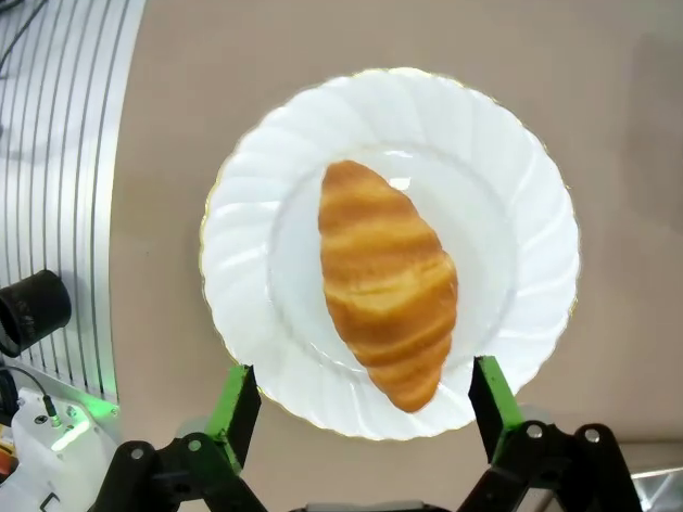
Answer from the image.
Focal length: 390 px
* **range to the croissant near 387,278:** 180 mm.
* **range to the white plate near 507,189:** 200 mm.
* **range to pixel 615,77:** 185 mm.
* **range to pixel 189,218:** 231 mm.
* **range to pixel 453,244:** 213 mm.
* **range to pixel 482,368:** 120 mm.
